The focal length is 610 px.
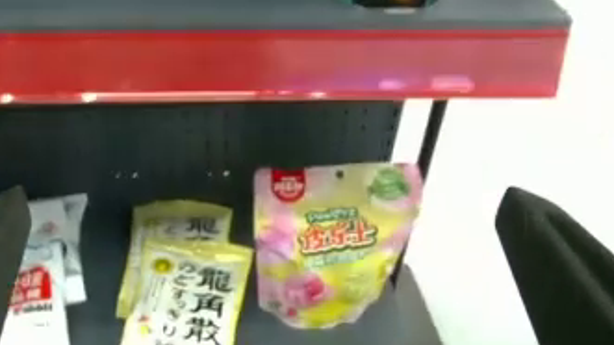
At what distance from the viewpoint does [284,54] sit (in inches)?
14.29

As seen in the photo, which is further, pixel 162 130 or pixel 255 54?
pixel 162 130

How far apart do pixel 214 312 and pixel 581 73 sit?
6.283 feet

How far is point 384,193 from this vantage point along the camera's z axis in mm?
629

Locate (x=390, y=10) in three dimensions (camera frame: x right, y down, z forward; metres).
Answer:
(0.047, -0.093, 0.375)

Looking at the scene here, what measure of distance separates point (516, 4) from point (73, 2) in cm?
26.4

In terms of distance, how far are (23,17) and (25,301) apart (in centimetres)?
40.6

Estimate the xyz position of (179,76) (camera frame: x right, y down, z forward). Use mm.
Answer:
(-75, -55, 357)

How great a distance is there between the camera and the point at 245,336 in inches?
27.00

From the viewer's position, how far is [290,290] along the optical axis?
67.3 centimetres

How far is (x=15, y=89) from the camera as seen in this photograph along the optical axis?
346 mm

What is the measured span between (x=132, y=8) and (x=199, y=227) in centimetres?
45.9

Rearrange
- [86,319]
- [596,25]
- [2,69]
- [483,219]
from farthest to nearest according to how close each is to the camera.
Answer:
[596,25], [483,219], [86,319], [2,69]

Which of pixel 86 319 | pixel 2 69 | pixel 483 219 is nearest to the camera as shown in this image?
pixel 2 69

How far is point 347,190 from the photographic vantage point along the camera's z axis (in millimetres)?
622

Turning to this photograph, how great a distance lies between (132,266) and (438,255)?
98.0 cm

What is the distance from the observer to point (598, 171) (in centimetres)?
190.6

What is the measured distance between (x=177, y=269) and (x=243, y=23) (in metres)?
0.432

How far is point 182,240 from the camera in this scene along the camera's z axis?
757mm

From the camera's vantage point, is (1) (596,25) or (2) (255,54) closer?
(2) (255,54)

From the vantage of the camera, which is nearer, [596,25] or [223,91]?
[223,91]

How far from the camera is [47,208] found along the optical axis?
28.66 inches

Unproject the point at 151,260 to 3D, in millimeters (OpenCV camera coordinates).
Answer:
(-189, 108, 719)
